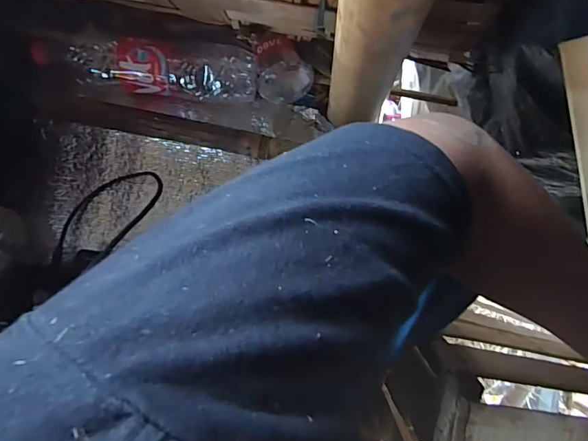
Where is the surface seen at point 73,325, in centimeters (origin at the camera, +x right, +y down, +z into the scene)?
(-5.9, 2.8, 12.5)

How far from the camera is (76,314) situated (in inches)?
5.08

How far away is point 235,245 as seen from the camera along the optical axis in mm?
150

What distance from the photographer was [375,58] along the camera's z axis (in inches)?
15.49

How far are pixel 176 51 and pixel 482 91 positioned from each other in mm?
500

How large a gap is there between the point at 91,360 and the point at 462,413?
46.3cm

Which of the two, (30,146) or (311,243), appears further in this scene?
(30,146)

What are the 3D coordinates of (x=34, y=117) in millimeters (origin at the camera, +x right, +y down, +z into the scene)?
(-383, -155, 673)

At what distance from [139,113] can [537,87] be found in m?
0.568

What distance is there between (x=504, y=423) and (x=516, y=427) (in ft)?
0.058

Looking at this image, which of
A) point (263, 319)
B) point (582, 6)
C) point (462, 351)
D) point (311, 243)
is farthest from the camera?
point (462, 351)

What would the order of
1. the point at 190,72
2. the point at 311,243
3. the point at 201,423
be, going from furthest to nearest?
the point at 190,72 → the point at 311,243 → the point at 201,423

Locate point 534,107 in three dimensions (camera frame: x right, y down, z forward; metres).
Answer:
(0.298, -0.140, 0.493)

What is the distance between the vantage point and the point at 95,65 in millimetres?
685

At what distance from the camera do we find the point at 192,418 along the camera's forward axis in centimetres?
10.7

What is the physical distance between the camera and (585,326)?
12.19 inches

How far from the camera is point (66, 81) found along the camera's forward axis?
2.292ft

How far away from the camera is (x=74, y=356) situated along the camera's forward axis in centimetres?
11.7

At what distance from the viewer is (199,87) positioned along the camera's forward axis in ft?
2.163

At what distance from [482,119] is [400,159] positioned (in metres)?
0.550

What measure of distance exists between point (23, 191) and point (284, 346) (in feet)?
2.236

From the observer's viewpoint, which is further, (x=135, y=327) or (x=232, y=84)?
(x=232, y=84)
